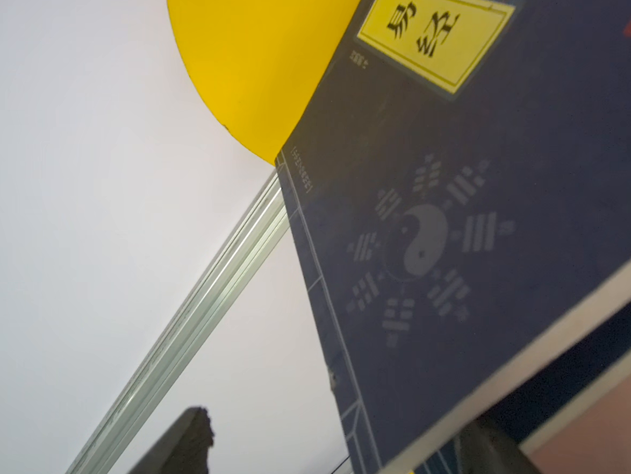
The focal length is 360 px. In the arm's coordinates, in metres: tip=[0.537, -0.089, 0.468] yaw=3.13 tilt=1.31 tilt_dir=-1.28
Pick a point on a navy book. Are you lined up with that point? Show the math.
Navy book: pixel (554, 117)
Going straight down, the gripper lands at: (354, 429)
Error right in the picture ≈ 0.076 m
Error up in the picture ≈ 0.051 m
Picture right, in the arm's axes = (cos(yaw), sin(yaw)) = (cos(3.13), sin(3.13)) = (-1.000, 0.012)
Picture up, in the arm's axes = (-sin(yaw), cos(yaw)) = (-0.012, -1.000)
Move = error right × picture right + error up × picture up = 0.076 × (-1.000, 0.012) + 0.051 × (-0.012, -1.000) = (-0.077, -0.050) m
New position = tip + move = (0.537, -0.089) + (-0.077, -0.050) = (0.460, -0.139) m
Distance to move = √((-0.077)² + (-0.050)²) = 0.092 m
Lined up (within 0.02 m)? 0.092 ≥ 0.02, so no
